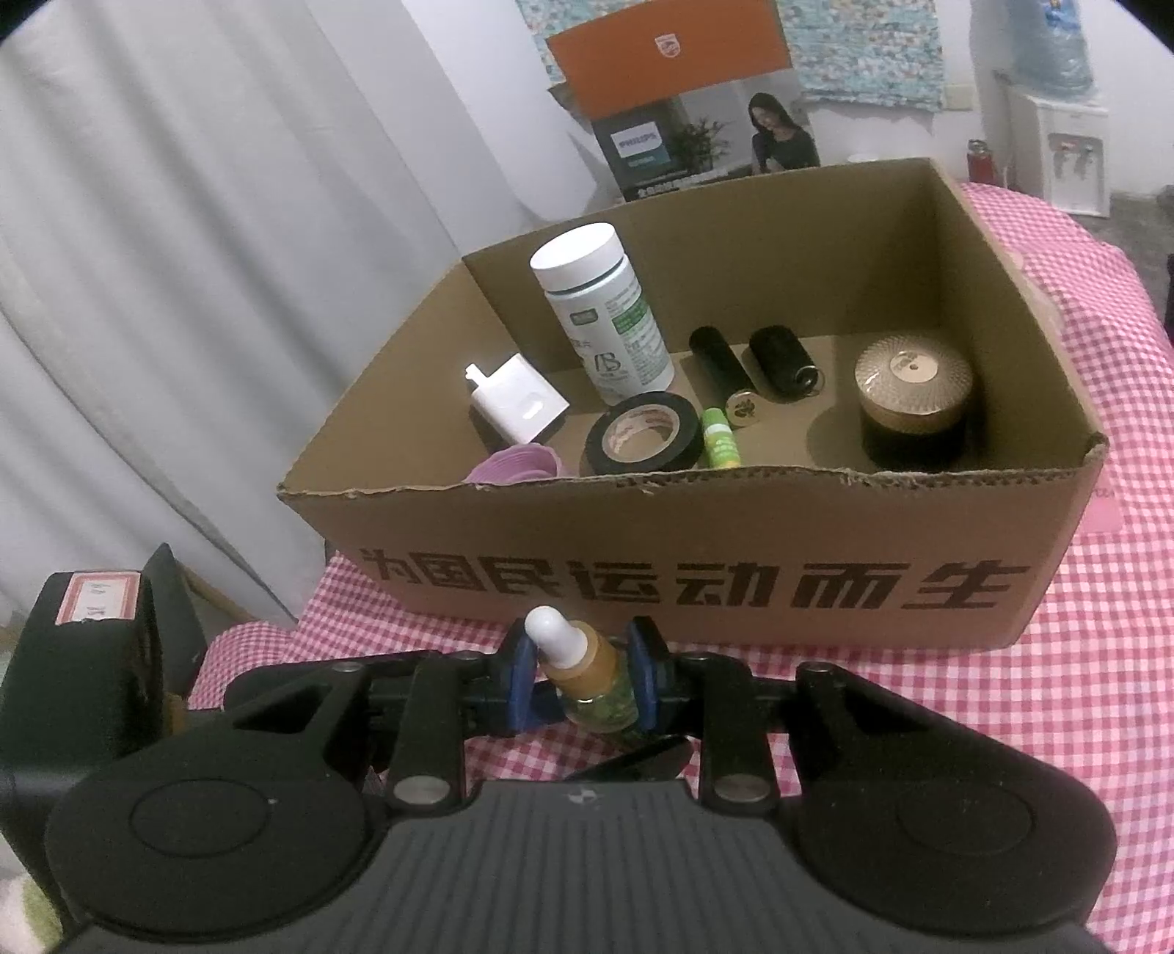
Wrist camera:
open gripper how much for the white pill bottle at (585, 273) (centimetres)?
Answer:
4.8 centimeters
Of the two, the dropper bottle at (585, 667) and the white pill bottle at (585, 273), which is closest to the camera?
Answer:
the dropper bottle
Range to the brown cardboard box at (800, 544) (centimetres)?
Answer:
14.3 centimeters
